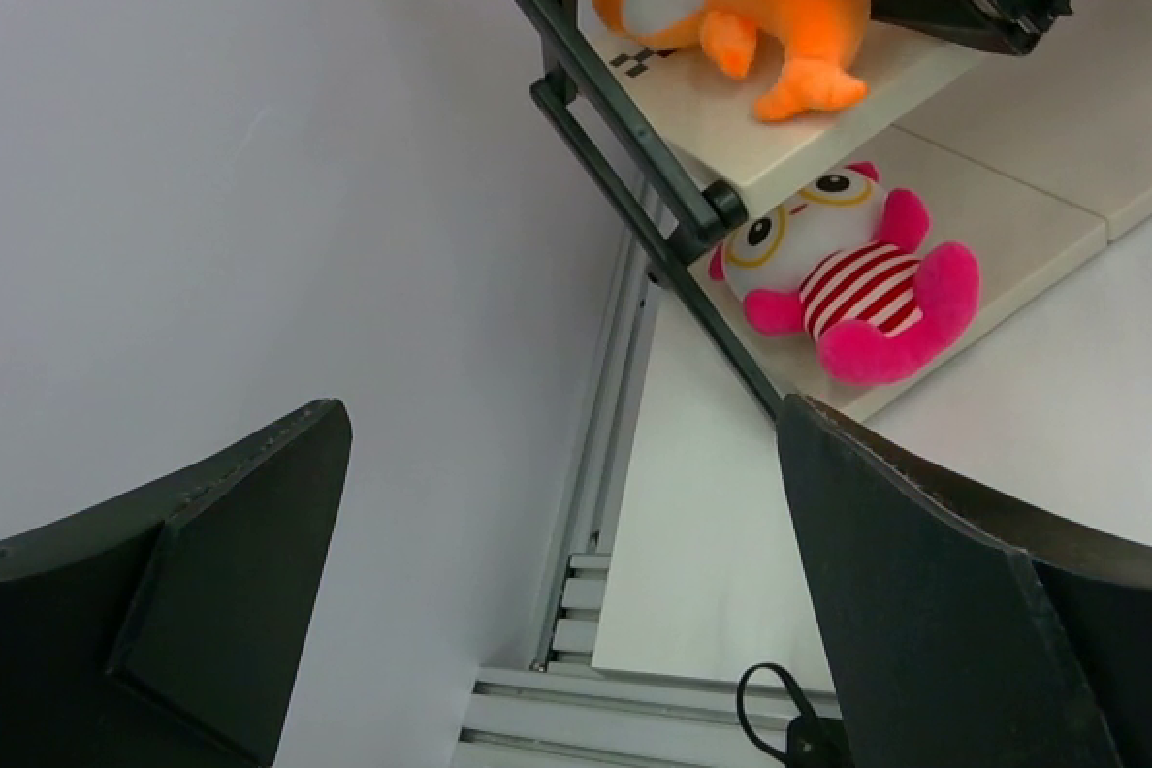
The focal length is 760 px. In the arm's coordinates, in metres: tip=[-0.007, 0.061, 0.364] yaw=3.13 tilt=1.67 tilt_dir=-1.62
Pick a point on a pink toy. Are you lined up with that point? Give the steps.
Pink toy: at (827, 268)
Going straight down, the gripper lands: below the image
Gap right in the image ~ 0.067 m
Gap up in the image ~ 0.283 m
Image right, in the arm's axes = (cos(yaw), sin(yaw)) = (cos(3.13), sin(3.13)) = (-1.000, 0.012)
Image up, in the arm's axes = (-sin(yaw), cos(yaw)) = (-0.012, -1.000)
Move = gap right * image right + gap up * image up = 0.067 * (-1.000, 0.012) + 0.283 * (-0.012, -1.000) = (-0.070, -0.282) m
Target = tip + move = (-0.007, 0.061) + (-0.070, -0.282) = (-0.077, -0.221) m
Distance to move = sqrt((-0.070)**2 + (-0.282)**2) = 0.291 m
Lined up (within 0.02 m)? 0.291 >= 0.02, so no
